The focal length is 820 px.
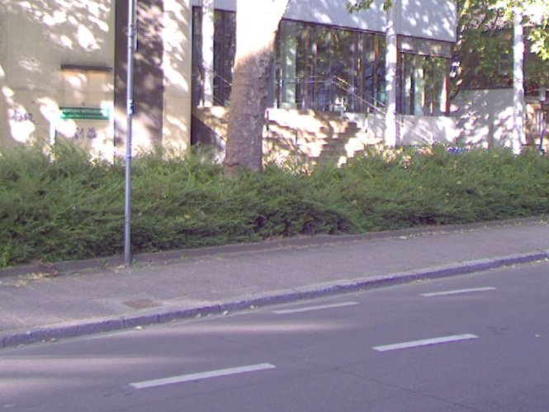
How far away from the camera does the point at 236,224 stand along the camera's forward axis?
10.6 meters

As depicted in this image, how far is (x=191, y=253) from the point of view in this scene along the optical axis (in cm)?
1004

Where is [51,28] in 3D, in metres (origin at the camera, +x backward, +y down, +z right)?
(-17.14, -3.65, -4.77)

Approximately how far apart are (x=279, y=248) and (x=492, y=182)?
19.7ft

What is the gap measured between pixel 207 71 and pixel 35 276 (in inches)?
528

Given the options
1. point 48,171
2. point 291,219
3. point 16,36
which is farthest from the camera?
point 16,36

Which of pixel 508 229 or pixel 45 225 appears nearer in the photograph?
pixel 45 225

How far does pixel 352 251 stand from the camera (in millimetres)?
10851

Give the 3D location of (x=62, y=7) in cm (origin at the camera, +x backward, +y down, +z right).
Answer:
(-1726, -411, -458)

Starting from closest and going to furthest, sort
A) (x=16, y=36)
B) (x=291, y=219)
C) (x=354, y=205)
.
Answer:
(x=291, y=219) < (x=354, y=205) < (x=16, y=36)

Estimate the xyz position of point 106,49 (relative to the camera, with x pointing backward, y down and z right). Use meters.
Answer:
(-18.09, -3.38, -3.77)

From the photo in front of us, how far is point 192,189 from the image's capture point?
10.5 metres

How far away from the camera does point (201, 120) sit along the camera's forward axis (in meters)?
20.9

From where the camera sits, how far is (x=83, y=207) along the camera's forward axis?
372 inches

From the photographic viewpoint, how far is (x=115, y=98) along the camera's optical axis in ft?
60.4

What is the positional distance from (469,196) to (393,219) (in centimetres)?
229

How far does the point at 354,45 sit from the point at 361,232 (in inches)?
1046

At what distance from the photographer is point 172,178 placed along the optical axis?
10742mm

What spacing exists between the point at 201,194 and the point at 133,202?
1.24 meters

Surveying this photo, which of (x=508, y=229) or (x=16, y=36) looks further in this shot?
(x=16, y=36)

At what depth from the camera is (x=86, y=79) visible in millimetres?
17784

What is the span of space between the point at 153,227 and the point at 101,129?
893 centimetres
